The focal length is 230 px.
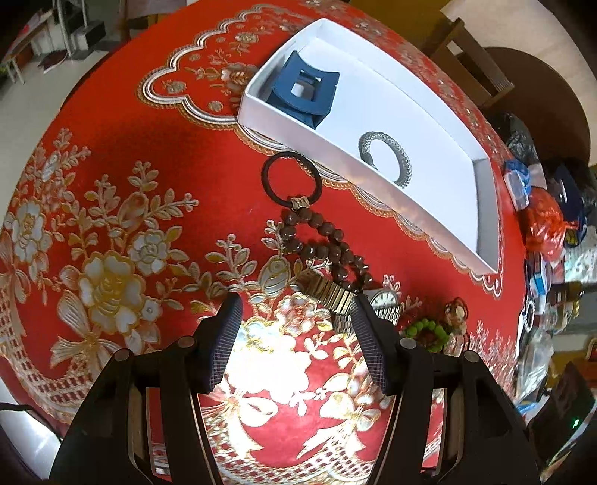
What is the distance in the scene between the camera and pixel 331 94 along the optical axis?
153 millimetres

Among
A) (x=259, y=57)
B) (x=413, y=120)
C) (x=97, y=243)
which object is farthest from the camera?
(x=413, y=120)

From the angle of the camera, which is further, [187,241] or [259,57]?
[259,57]

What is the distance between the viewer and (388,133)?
0.207 metres

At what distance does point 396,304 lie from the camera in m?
0.165

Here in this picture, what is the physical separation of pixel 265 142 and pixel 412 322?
0.199m

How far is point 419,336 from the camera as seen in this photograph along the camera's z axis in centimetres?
18.3

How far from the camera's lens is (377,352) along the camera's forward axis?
0.079m

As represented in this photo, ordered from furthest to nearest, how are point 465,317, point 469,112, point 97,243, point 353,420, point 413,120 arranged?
point 469,112
point 413,120
point 465,317
point 353,420
point 97,243

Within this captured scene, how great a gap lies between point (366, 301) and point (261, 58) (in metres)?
0.235

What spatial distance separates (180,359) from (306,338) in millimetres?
97

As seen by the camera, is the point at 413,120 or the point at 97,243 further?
the point at 413,120

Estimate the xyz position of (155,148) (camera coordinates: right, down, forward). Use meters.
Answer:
(-0.099, -0.067, 0.130)

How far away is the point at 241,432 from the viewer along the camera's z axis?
119mm

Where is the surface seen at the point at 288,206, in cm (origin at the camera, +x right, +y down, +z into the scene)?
(-0.5, -2.6, 15.6)

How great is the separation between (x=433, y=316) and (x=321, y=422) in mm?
148

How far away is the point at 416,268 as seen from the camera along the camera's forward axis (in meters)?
0.195

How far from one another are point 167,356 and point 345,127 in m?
0.209

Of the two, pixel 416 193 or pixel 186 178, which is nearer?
pixel 186 178

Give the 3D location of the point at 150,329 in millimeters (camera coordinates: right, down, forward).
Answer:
(-89, 53, 113)

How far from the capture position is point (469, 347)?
0.219 m

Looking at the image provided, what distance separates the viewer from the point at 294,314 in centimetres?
14.7

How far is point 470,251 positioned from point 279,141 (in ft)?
0.705
